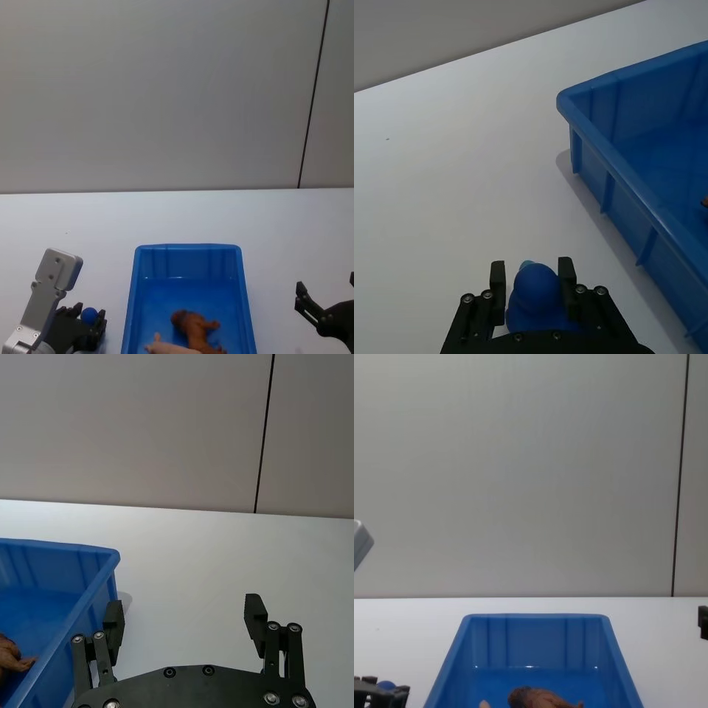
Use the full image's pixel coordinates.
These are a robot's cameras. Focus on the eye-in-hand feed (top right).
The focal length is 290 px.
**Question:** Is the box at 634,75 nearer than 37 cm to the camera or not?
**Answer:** Yes.

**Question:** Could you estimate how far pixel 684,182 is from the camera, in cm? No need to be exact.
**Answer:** 23 cm.

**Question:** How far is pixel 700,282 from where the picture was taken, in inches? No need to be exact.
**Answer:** 5 in.

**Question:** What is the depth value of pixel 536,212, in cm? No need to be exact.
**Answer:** 23 cm.

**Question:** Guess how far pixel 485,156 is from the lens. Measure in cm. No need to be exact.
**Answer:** 27 cm.

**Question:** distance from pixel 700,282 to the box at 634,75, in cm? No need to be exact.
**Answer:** 15 cm.

